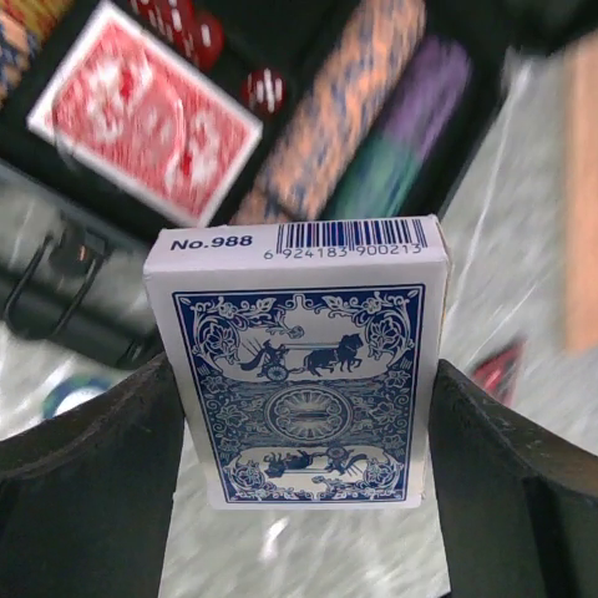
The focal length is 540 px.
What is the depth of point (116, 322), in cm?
26.8
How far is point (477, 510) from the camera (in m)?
0.094
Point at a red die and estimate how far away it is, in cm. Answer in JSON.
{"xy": [264, 84], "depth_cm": 28.1}
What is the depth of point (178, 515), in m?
0.325
